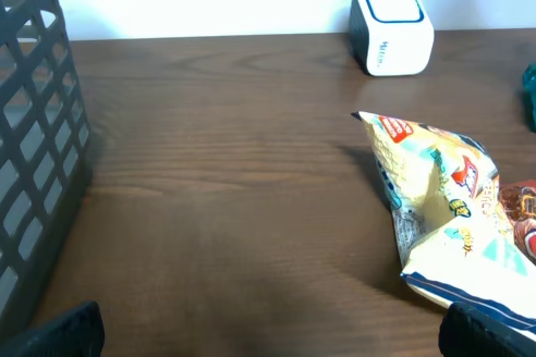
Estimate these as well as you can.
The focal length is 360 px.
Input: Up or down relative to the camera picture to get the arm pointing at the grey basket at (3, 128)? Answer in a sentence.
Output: The gripper, to aim squarely at the grey basket, must move in the image up.
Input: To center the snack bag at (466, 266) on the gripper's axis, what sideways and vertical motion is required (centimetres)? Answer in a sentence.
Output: To center the snack bag at (466, 266) on the tool axis, the gripper moves 10.3 cm right and 4.1 cm down.
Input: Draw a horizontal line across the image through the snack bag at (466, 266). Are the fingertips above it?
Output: No.
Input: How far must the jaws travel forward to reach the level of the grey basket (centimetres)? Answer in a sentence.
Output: Looking down the gripper's axis, the fingertips are behind the grey basket by 10.3 cm.
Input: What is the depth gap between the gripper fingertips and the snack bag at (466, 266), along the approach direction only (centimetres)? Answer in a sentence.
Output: Depth-wise, along the approach, the snack bag at (466, 266) lies in front of the fingers by 7.8 cm.
